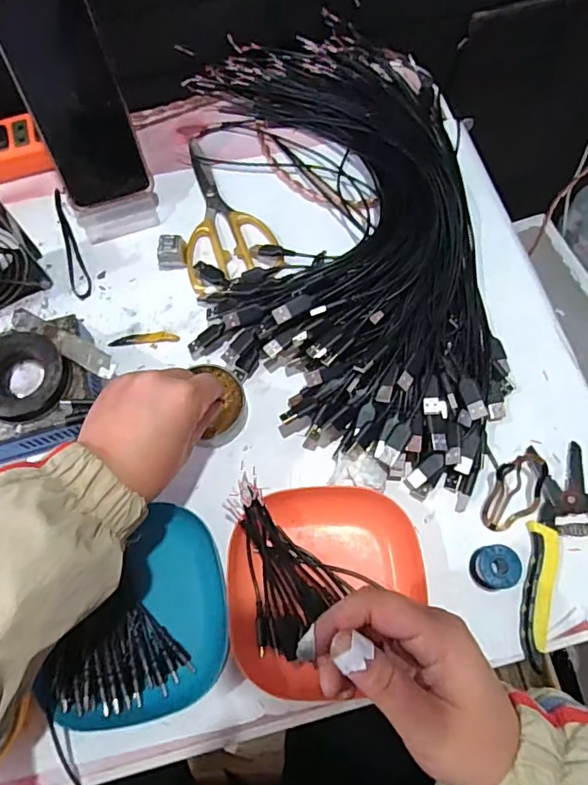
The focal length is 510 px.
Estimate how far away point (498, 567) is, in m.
0.37
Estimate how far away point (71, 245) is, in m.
0.48
